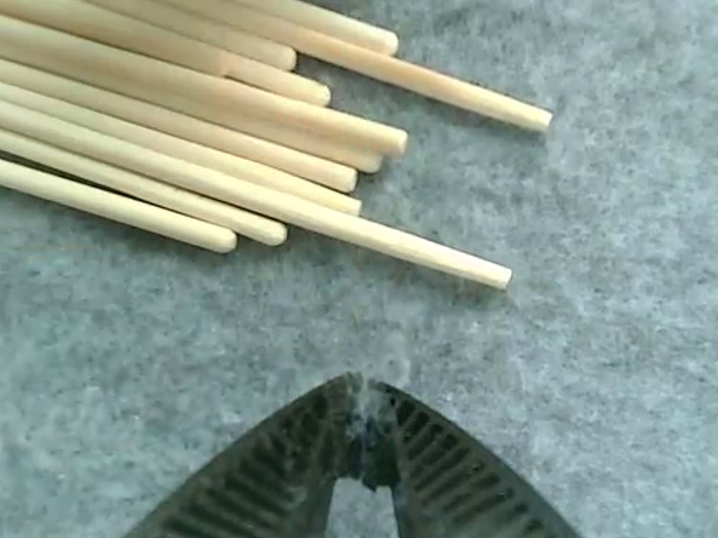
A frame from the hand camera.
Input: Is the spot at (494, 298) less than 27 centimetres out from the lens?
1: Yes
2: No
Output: 1: Yes
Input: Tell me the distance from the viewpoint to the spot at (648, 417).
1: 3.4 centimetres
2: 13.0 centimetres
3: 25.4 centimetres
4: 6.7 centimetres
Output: 2: 13.0 centimetres
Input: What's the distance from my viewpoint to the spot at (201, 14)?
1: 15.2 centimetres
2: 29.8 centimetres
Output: 1: 15.2 centimetres
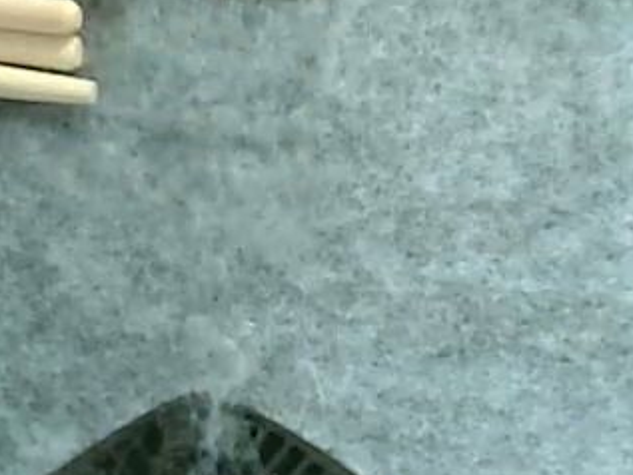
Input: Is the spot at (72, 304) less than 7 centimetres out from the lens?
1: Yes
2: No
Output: 2: No
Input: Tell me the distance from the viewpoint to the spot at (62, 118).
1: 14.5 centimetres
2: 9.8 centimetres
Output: 1: 14.5 centimetres
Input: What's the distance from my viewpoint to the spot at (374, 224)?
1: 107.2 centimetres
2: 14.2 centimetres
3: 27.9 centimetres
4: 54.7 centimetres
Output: 2: 14.2 centimetres
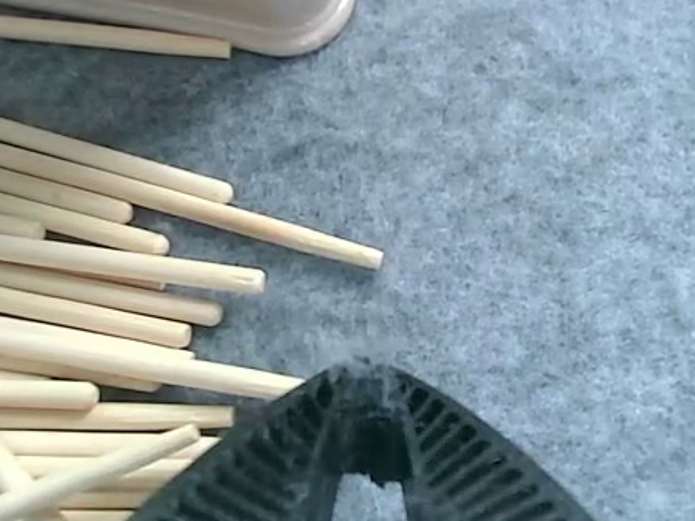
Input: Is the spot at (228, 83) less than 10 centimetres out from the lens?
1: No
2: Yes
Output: 1: No
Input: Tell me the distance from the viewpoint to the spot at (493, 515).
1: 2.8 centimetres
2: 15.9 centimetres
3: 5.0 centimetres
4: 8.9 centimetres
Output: 4: 8.9 centimetres
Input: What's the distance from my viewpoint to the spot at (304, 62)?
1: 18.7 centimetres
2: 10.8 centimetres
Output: 1: 18.7 centimetres
